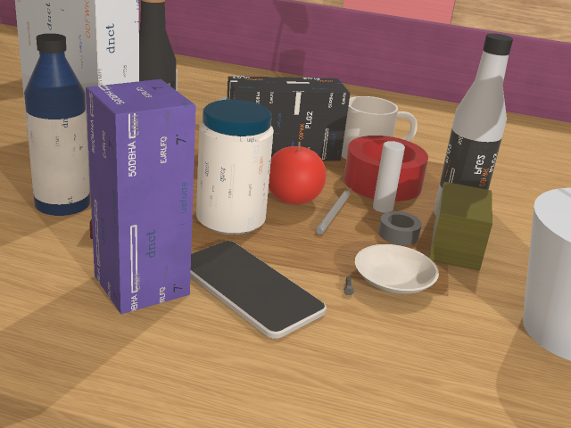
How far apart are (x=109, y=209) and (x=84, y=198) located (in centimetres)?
21.0

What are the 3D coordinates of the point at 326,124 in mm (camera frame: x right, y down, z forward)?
(57, -126, 987)

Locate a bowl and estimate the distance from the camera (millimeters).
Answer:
(396,268), 772 millimeters

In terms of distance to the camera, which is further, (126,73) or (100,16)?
(126,73)

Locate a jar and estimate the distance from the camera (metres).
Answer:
(234, 166), 0.763 metres

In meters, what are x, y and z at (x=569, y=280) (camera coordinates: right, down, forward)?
(0.252, 0.059, 0.623)

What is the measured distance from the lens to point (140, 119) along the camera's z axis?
58.3 cm

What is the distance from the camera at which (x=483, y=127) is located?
2.681 feet

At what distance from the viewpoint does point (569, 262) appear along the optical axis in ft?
2.02

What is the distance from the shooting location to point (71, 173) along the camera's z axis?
2.611ft

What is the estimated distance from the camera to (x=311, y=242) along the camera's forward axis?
0.81 meters

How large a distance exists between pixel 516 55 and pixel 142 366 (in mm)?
918

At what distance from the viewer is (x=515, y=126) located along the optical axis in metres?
1.22

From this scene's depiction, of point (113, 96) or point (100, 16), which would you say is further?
point (100, 16)

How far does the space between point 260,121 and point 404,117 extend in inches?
13.36

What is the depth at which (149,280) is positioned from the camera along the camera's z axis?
66.5 centimetres

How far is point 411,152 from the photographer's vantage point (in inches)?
37.88

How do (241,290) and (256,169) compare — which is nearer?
(241,290)

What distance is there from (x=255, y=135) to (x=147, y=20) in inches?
9.28
